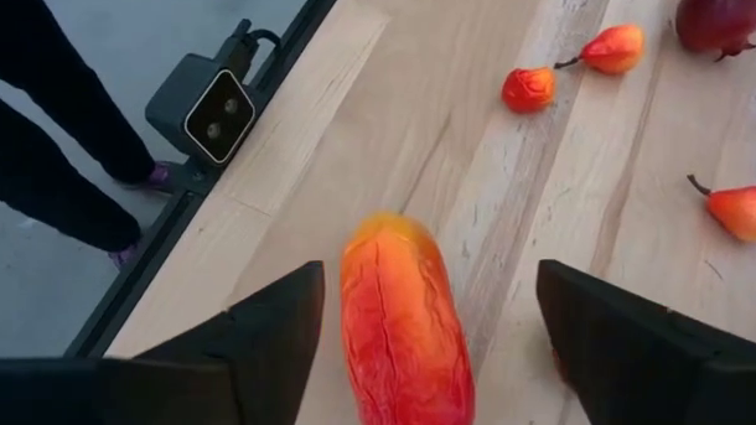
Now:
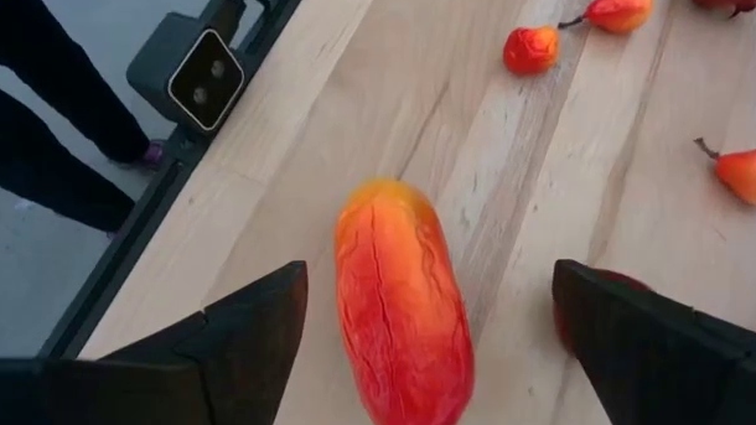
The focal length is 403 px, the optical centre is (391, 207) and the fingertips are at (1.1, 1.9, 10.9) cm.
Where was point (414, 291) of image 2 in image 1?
[416, 325]
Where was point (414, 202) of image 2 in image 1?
[416, 237]
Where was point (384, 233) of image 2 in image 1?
[388, 267]
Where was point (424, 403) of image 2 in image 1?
out of view
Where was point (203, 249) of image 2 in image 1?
[212, 277]
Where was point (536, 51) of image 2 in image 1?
[533, 91]
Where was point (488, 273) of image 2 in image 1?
[489, 305]
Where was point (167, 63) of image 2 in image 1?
[185, 102]
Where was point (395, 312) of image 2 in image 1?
[398, 346]
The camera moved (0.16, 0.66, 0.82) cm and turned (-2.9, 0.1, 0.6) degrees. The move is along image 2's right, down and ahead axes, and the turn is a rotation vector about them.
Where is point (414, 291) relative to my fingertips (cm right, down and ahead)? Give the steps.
Match in image 1: (416, 325)
Lens distortion: small
Corrected for the turn = (416, 325) rotated by (2.9, -0.1, -0.6) degrees = (416, 303)
Parallax in y = 303 − 291 = 12 px
Pixels from centre = 303 − 207 = 96 px
Depth = (focal length × move down − pixels from centre × move ahead) ÷ parallax = (403 × 0.66 − 96 × 0.82) ÷ 12 = (265.98 − 78.72) ÷ 12 = 187.26 ÷ 12 = 15.6 cm
Right of the camera = (x − centre x) × depth ÷ focal length = (414 − 391) × 15.6 ÷ 403 = 0.9 cm
Down from the camera = (y − centre y) × depth ÷ focal length = (291 − 207) × 15.6 ÷ 403 = 3.3 cm
From the fingertips = (right, down, depth) − fingertips = (0.9, 3.3, 15.6) − (1.1, 1.9, 10.9) = (-0.2, 1.4, 4.7) cm
Would closing now pinch that exact spot? no
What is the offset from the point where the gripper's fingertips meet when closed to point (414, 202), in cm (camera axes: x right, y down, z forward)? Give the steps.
Match in image 1: (416, 237)
Lens distortion: small
Corrected for the turn = (416, 237) rotated by (2.9, -0.1, -0.6) degrees = (415, 216)
Parallax in y = 216 − 202 = 14 px
Pixels from centre = 216 − 207 = 9 px
Depth = (focal length × move down − pixels from centre × move ahead) ÷ parallax = (403 × 0.66 − 9 × 0.82) ÷ 14 = (265.98 − 7.38) ÷ 14 = 258.6 ÷ 14 = 18.5 cm
Right of the camera = (x − centre x) × depth ÷ focal length = (414 − 391) × 18.5 ÷ 403 = 1.1 cm
Down from the camera = (y − centre y) × depth ÷ focal length = (202 − 207) × 18.5 ÷ 403 = -0.2 cm
From the fingertips = (right, down, depth) − fingertips = (1.1, -0.2, 18.5) − (1.1, 1.9, 10.9) = (0.0, -2.1, 7.6) cm
Would closing now pinch that exact spot? no
